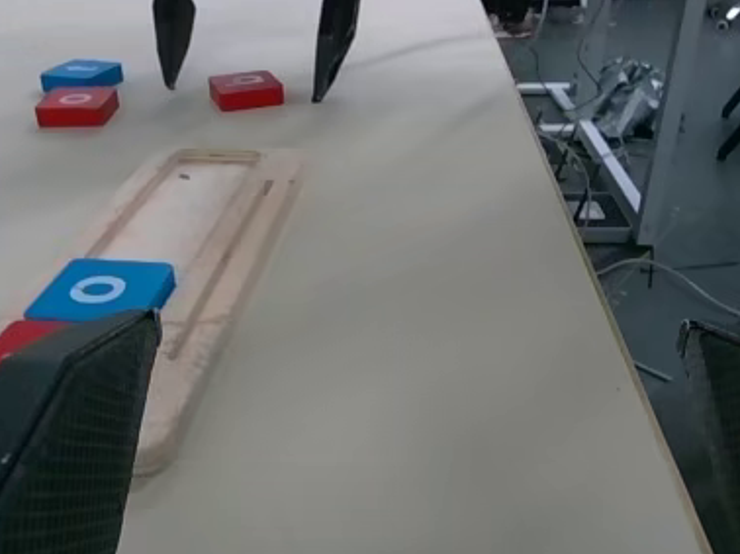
**The wooden tray at x=198, y=241 is how far from the camera?
Options: 417 millimeters | 226 millimeters**
226 millimeters

**Give the depth of the surface at x=134, y=73 relative to the camera.
Options: 848 millimeters | 397 millimeters | 1810 millimeters**
397 millimeters

**At what distance from the camera does the surface at x=306, y=89 appear?
Options: 174 millimeters | 1681 millimeters | 788 millimeters | 370 millimeters**
370 millimeters

**At what distance from the camera does the surface at x=367, y=134 appear?
Options: 319 millimeters | 190 millimeters | 113 millimeters**
319 millimeters

**In three-dimensional space, how far apart are the surface at x=306, y=89 and the wooden tray at x=198, y=241?
Options: 166 millimeters | 80 millimeters**
166 millimeters

**What's the camera-distance offset of the surface at x=220, y=114 beyond the surface at x=91, y=539?
Options: 150 millimeters | 265 millimeters**
265 millimeters

**Compute the depth of the surface at x=625, y=457 in camera coordinates.
Options: 78 millimeters | 154 millimeters**
154 millimeters

**Work out how far the surface at x=110, y=425 is from the camera's viewpoint.
Options: 41 millimeters | 59 millimeters | 84 millimeters | 119 millimeters**
84 millimeters

